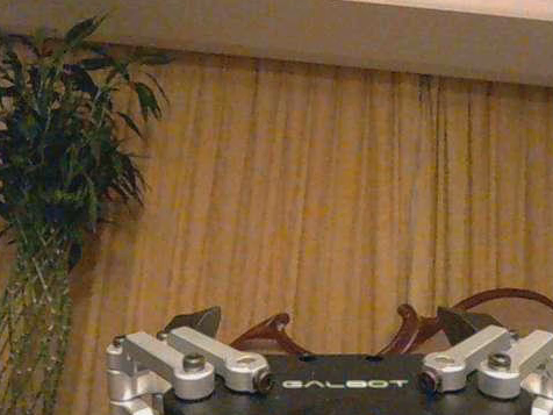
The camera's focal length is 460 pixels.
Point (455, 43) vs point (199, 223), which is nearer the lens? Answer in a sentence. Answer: That would be point (455, 43).
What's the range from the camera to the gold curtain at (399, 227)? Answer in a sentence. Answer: It's about 2.60 m away.
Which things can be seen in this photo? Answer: A leafy green plant, a long curtain, curved reddish-brown wooden pieces and part of a robot gripper are in view.
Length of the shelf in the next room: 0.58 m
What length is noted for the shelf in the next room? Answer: The shelf in the next room is noted as 0.58 m long.
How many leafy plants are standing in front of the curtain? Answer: One plant
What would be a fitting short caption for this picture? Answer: Robot gripper facing a curtain and leafy plant
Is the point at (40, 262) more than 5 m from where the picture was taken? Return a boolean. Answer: false
